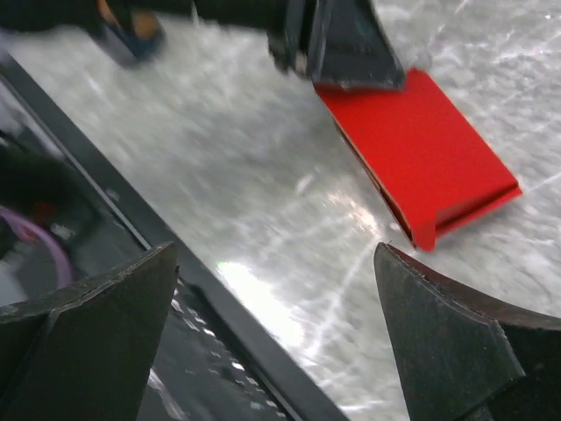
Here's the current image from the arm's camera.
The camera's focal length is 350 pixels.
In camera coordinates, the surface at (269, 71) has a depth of 36 cm.
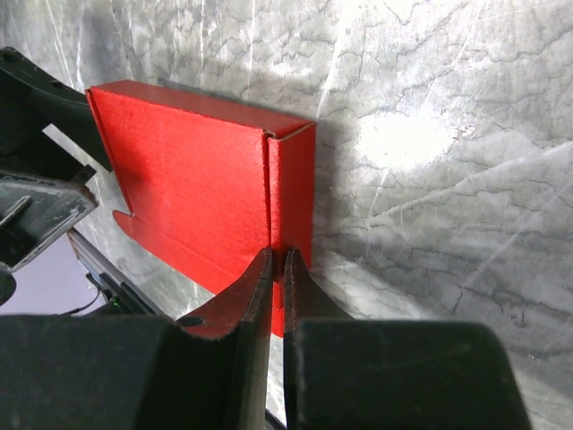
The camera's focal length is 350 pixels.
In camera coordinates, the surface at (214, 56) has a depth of 16 cm.
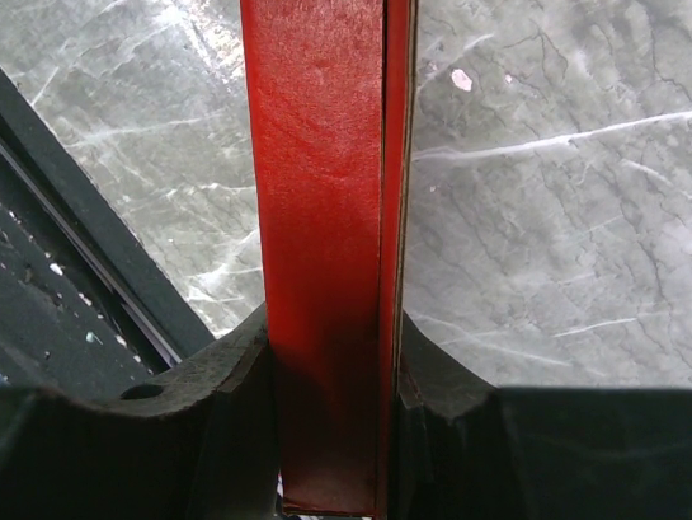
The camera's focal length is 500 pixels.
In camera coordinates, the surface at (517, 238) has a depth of 18 cm.
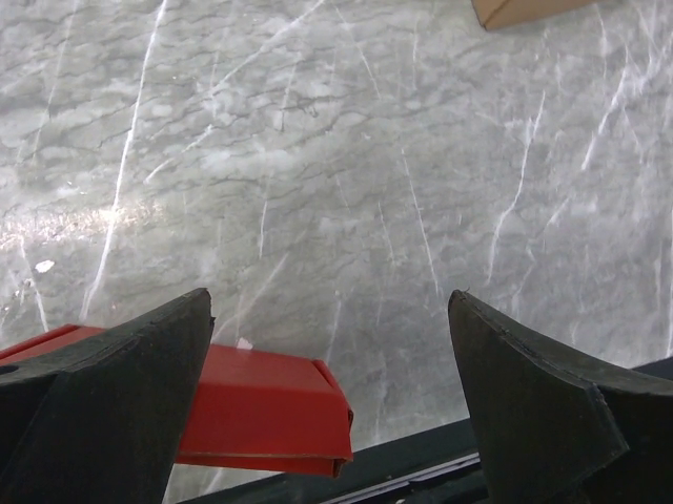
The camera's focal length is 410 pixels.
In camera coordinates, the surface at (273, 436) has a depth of 14 cm.
